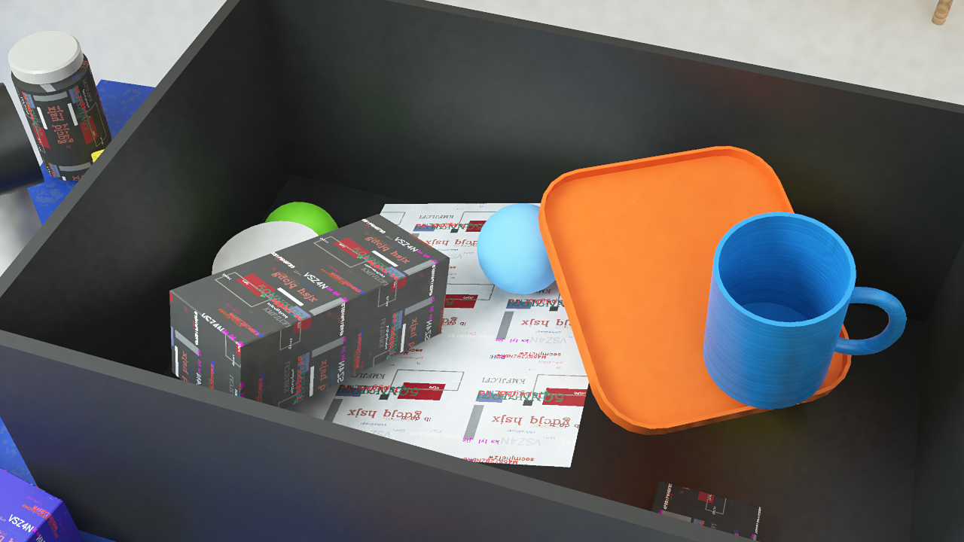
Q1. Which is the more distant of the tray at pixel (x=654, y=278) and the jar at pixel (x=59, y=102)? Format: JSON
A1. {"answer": "jar"}

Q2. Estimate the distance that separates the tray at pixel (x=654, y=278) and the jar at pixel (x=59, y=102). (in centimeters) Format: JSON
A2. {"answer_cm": 55.0}

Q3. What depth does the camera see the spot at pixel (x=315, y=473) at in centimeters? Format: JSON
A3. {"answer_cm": 64.4}

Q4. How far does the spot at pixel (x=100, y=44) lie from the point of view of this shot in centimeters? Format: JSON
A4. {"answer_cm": 237.7}

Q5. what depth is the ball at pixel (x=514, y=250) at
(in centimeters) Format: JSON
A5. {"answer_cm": 79.7}

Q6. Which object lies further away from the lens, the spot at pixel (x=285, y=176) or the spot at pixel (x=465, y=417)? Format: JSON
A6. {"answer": "spot at pixel (x=285, y=176)"}

